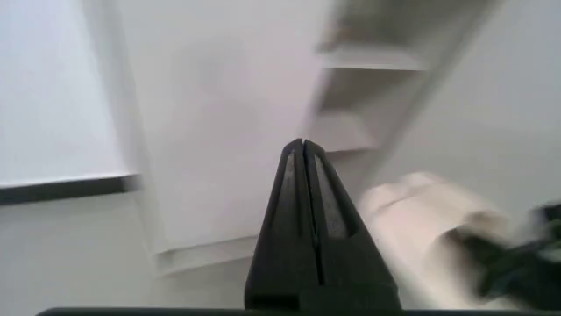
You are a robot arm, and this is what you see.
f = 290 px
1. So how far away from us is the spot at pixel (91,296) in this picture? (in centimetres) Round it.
The distance between the lens and the spot at pixel (91,296) is 40cm.
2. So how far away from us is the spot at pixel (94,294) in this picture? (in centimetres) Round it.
The distance between the lens and the spot at pixel (94,294) is 40cm.
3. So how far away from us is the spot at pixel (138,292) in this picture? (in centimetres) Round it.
The distance between the lens and the spot at pixel (138,292) is 43cm.
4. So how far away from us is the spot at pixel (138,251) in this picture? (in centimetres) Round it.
The distance between the lens and the spot at pixel (138,251) is 38cm.
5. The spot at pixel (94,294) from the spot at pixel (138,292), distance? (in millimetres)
The spot at pixel (138,292) lies at a distance from the spot at pixel (94,294) of about 56mm.
